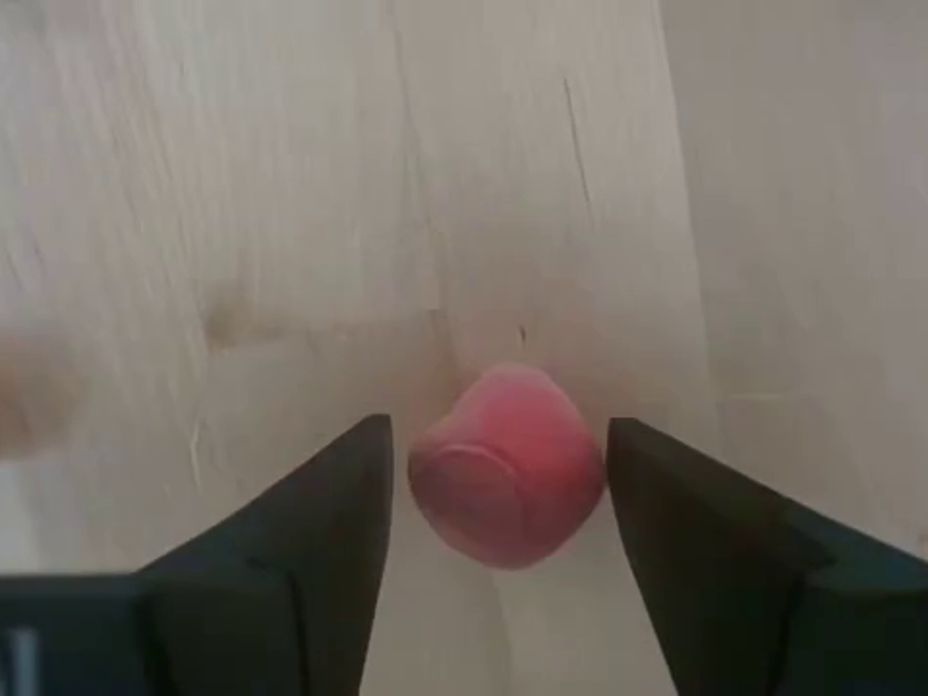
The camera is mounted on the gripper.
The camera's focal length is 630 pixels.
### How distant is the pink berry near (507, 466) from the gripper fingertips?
approx. 1.2 cm

